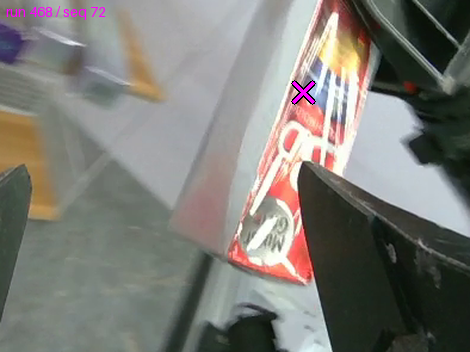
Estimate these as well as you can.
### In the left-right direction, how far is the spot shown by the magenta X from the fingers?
60 millimeters right.

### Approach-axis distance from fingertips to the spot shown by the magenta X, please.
54 millimeters.

